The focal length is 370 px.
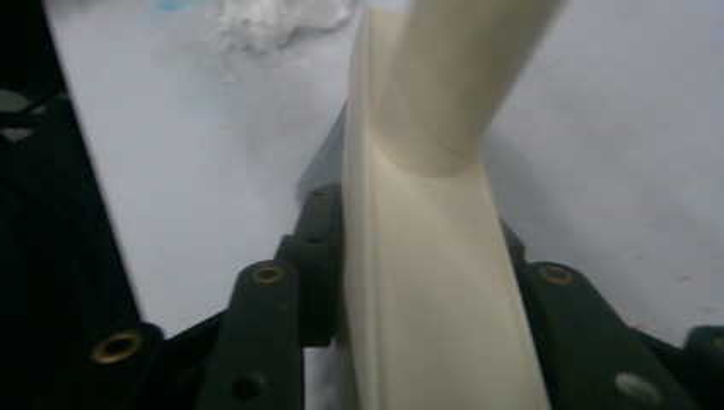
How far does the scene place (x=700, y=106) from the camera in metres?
0.15

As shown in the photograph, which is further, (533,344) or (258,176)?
(258,176)

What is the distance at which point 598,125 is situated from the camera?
16.0cm

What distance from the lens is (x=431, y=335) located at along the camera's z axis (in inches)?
2.49

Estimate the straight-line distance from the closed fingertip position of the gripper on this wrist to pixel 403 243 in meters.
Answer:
0.04

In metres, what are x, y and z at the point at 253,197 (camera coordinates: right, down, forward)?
(-0.053, -0.004, 0.183)

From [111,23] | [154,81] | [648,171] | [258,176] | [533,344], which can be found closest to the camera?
[533,344]

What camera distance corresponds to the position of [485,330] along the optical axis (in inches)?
2.51

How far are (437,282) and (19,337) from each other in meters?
0.24

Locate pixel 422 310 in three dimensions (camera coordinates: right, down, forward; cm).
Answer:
(1.1, 1.9, 6.7)

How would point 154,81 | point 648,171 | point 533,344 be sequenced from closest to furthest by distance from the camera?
point 533,344
point 648,171
point 154,81

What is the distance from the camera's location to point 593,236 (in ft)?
0.47

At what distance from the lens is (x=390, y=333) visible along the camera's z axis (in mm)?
64

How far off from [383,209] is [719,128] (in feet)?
0.52

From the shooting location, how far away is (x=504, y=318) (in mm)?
65

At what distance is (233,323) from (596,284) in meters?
0.13

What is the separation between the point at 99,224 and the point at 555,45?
291mm

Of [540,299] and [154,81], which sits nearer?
[540,299]

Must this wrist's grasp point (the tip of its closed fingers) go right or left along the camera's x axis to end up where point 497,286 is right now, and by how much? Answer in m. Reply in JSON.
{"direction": "right", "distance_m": 0.017}

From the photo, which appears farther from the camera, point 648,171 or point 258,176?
point 258,176

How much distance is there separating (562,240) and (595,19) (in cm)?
11.7

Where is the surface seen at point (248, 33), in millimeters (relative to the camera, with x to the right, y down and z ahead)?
(-65, -99, 213)

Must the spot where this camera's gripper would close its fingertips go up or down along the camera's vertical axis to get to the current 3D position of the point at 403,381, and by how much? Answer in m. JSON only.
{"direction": "down", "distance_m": 0.021}

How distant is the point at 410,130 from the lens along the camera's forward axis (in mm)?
90

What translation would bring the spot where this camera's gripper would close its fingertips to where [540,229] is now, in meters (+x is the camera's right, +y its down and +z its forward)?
(0.063, 0.004, 0.036)

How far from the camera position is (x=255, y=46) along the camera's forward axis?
22.0 cm
